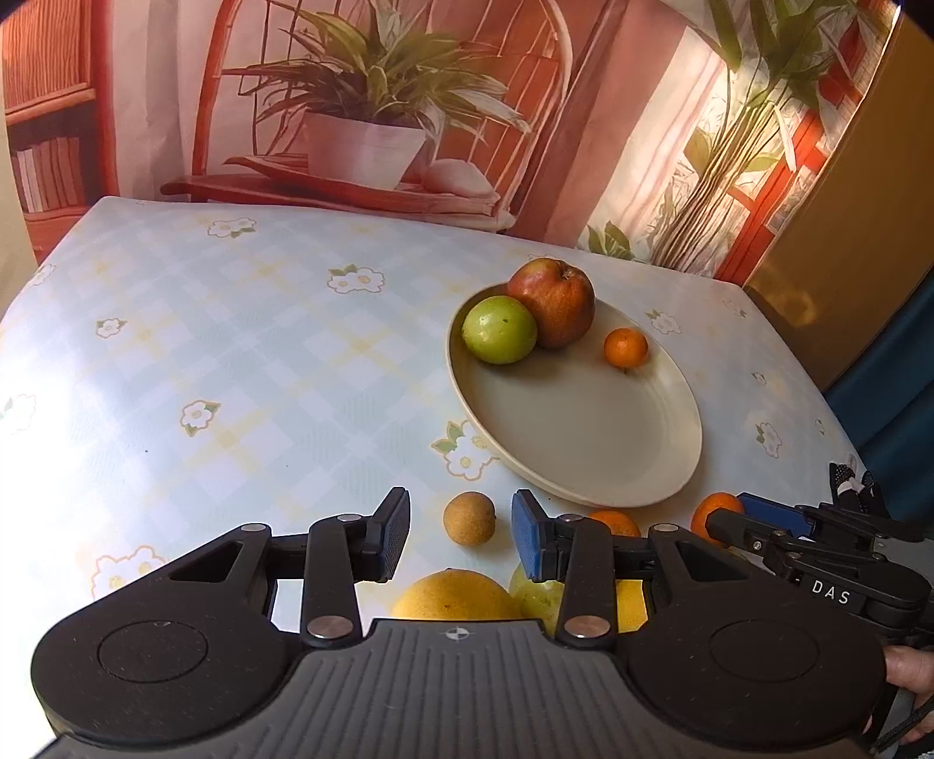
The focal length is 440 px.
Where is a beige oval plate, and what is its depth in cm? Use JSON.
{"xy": [595, 433], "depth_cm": 28.7}
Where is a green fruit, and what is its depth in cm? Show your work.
Pixel: (501, 330)
Opposite edges: (474, 306), (524, 356)
Apparent size = √((524 - 474)² + (356 - 306)²) = 71 px
True size ≈ 4.7 cm
Distance from the camera = focal length · true size / apparent size = 440 · 4.7 / 71 = 29.1 cm
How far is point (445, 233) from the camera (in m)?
0.41
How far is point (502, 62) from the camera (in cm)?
37.5
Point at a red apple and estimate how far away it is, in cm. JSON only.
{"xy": [556, 291], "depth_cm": 29.0}
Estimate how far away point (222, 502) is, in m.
0.19
